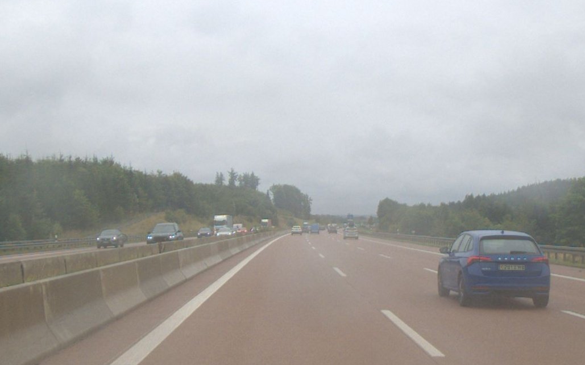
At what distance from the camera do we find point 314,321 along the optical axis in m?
14.7

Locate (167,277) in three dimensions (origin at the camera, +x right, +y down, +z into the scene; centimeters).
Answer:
(-296, 214, 2171)

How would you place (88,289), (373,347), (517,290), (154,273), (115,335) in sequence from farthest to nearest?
(154,273), (517,290), (88,289), (115,335), (373,347)

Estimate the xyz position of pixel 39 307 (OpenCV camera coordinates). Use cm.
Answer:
(-297, 141, 1080)

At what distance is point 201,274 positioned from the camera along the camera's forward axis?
27.9 m

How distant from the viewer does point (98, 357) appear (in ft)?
34.2

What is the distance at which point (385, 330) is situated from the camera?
44.4 ft

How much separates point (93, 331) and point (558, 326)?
7129mm

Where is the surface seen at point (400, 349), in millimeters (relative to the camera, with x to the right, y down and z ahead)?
(1350, 1989, 11364)

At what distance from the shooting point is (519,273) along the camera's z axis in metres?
16.0

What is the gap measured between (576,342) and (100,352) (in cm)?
625

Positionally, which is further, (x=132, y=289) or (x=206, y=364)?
(x=132, y=289)

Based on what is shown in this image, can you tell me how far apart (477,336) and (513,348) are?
1222mm

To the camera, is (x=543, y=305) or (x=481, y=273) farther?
(x=543, y=305)

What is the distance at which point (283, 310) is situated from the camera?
1656 cm

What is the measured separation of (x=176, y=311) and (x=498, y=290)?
5.71m

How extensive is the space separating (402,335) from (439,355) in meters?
1.96

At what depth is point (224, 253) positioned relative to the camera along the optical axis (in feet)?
135

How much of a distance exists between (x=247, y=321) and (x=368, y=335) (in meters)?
2.45

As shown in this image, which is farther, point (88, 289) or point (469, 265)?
point (469, 265)

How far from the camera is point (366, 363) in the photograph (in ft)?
33.5

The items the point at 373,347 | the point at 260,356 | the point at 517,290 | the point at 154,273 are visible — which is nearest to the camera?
the point at 260,356

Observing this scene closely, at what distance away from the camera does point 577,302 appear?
743 inches
